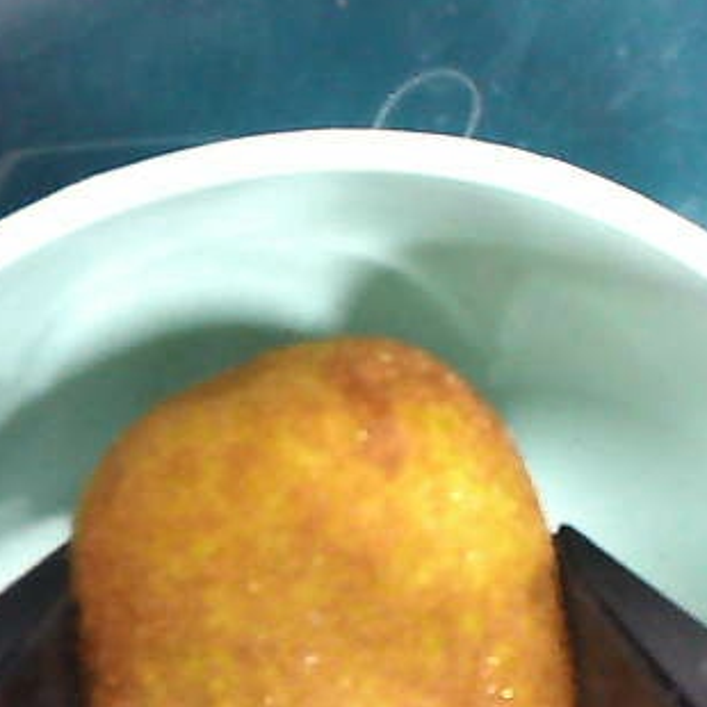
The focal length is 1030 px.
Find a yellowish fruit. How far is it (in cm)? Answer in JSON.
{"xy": [324, 607], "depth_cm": 9.5}
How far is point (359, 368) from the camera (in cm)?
11.0
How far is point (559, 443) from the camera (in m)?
0.140
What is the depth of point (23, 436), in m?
0.131
